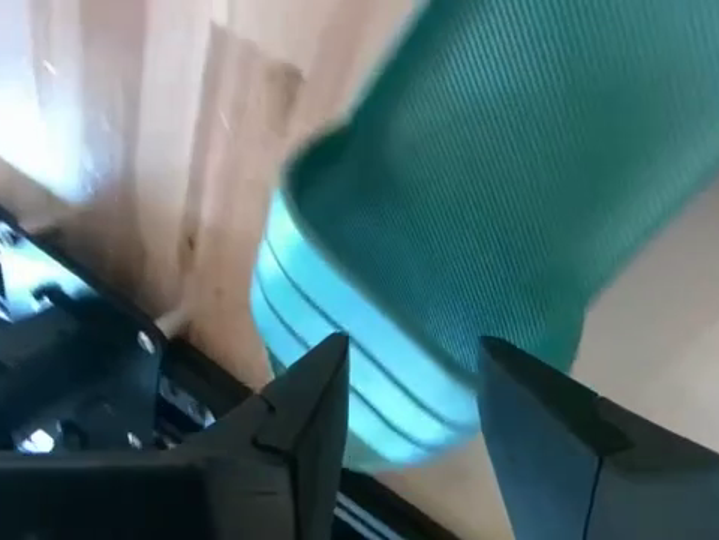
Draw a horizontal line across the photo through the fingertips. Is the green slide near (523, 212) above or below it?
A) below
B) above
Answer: B) above
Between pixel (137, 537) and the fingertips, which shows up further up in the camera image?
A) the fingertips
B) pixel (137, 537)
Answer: A) the fingertips
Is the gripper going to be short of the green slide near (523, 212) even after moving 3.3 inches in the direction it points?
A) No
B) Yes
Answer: A) No
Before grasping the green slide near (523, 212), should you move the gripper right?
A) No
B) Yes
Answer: B) Yes
